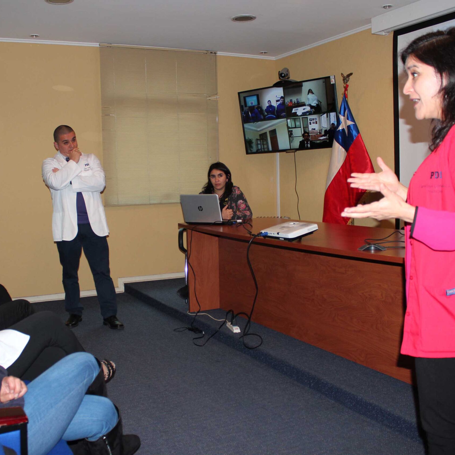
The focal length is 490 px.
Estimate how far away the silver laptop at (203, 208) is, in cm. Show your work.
Opposite edges: (181, 209), (220, 209)
Physical size ≈ 30.3 cm
Size in the image = 220 − 181 = 39 px
Depth = focal length × physical size / size in the image = 490 × 30.3 / 39 = 380.7 cm
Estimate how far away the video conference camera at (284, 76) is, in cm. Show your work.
Opposite edges: (272, 86), (296, 80)
Physical size ≈ 27.4 cm
Size in the image = √((296 − 272)² + (86 − 80)²) = 25 px
Depth = focal length × physical size / size in the image = 490 × 27.4 / 25 = 537.0 cm
